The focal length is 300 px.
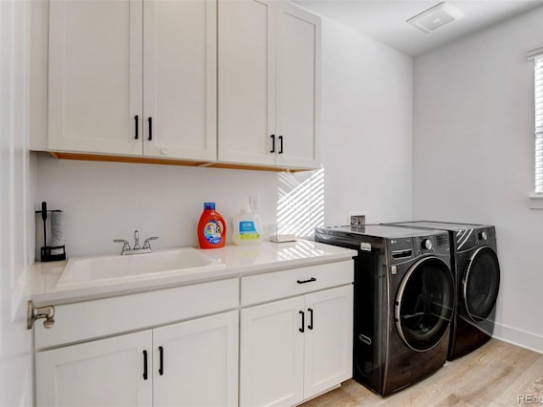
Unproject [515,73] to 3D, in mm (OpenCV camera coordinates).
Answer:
(1944, -1039, 2388)

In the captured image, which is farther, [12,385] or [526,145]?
[526,145]

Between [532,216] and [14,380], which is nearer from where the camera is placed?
[14,380]

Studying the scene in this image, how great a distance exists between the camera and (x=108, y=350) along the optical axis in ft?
3.70

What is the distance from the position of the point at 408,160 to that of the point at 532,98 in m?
1.07

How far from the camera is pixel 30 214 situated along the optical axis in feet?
4.01

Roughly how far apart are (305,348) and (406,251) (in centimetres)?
83

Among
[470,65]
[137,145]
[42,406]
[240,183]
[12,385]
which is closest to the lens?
[12,385]

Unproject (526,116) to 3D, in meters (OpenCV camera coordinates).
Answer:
(1.98, -0.68, 2.33)

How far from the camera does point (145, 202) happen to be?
1751 mm

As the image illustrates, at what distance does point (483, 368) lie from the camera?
2.08m

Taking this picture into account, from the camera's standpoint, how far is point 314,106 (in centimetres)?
201

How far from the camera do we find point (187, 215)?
1.88 meters

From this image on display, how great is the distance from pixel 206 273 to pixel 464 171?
8.31 feet

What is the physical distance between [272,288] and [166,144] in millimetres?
889

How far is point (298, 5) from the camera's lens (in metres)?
2.30

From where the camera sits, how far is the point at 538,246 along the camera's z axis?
2.27 meters

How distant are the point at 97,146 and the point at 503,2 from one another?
114 inches

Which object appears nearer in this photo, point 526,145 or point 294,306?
point 294,306

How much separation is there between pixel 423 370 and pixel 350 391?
512mm

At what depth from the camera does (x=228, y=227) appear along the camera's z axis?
204cm

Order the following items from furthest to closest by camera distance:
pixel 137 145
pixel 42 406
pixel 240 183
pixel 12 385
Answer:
1. pixel 240 183
2. pixel 137 145
3. pixel 42 406
4. pixel 12 385

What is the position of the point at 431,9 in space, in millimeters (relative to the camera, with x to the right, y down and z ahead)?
(1207, -1467, 2265)
